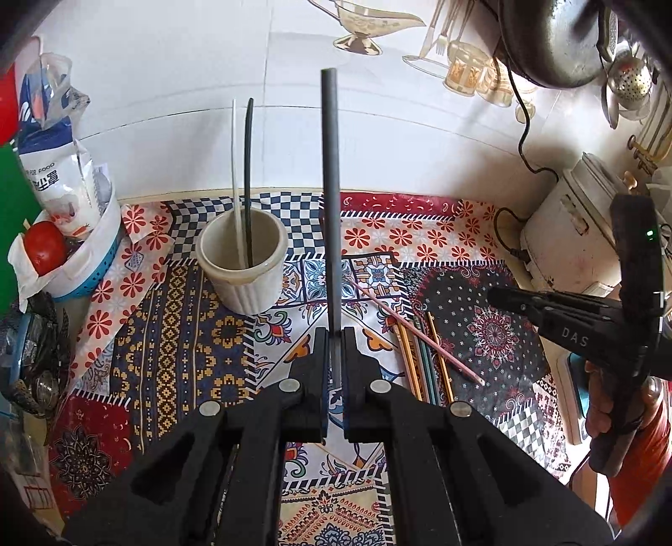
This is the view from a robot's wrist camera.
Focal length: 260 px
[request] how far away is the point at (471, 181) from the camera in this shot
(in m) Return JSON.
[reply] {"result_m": 0.395}
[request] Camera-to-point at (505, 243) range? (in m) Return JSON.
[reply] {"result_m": 0.447}
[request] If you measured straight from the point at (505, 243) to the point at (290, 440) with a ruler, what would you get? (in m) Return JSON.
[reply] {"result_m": 0.537}
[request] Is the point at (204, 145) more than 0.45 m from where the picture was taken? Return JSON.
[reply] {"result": false}
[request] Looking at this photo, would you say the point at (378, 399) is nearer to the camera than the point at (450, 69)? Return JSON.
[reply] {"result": true}
